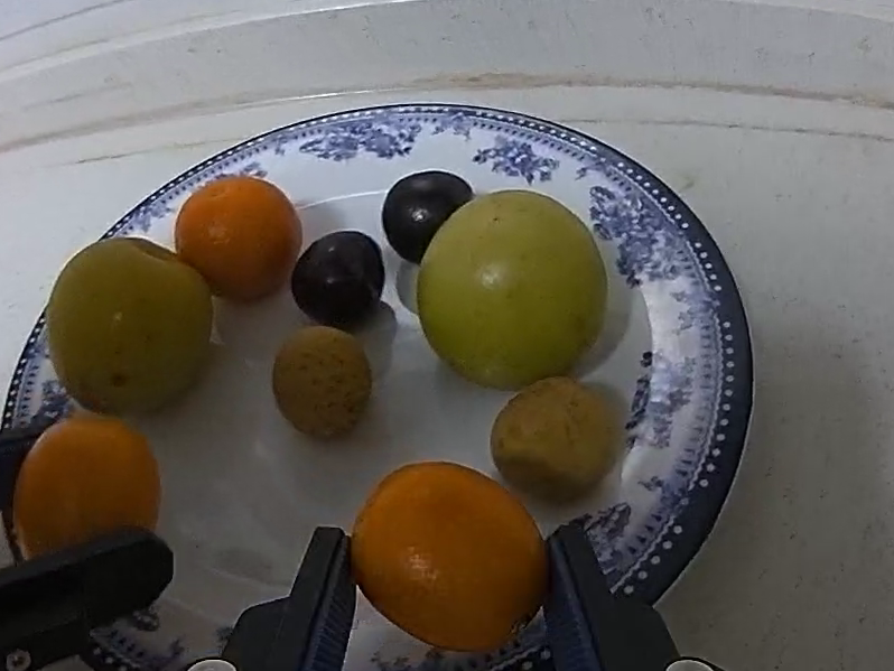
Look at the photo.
How wide should I open the fingers to get around the orange located at (447, 552)?
3.3 centimetres
